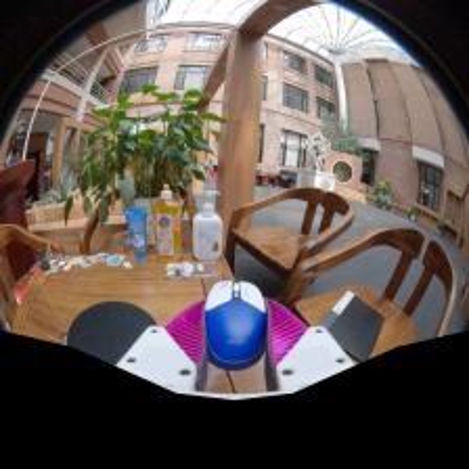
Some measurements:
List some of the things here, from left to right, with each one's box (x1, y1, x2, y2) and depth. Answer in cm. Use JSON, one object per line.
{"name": "black round mouse pad", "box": [67, 302, 157, 364], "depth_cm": 23.9}
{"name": "wooden chair", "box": [80, 191, 197, 255], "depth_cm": 112.7}
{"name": "small sticker", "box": [107, 253, 126, 266], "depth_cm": 47.8}
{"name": "blue tube", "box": [126, 207, 147, 262], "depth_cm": 44.9}
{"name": "orange liquid bottle", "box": [153, 184, 184, 264], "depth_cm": 45.5}
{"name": "white pump bottle", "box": [193, 191, 224, 262], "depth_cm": 50.5}
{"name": "wooden chair", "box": [226, 188, 356, 281], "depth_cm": 99.4}
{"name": "green potted plant", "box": [375, 178, 392, 209], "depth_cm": 513.6}

